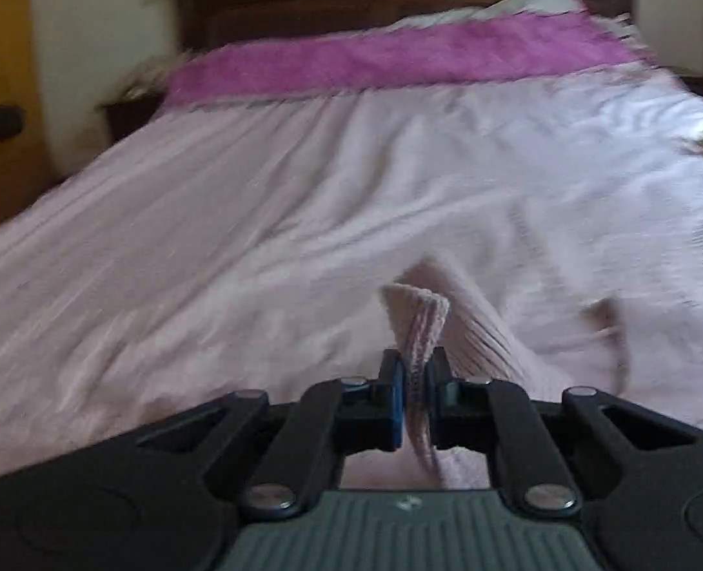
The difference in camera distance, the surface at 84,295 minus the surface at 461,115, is -53.1cm.
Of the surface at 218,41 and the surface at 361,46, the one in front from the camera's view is the surface at 361,46.
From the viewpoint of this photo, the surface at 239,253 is 47.4cm away.
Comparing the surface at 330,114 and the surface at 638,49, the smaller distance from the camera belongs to the surface at 330,114.
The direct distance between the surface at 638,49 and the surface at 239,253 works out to 181.3cm.
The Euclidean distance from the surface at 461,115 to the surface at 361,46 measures 61.1cm.
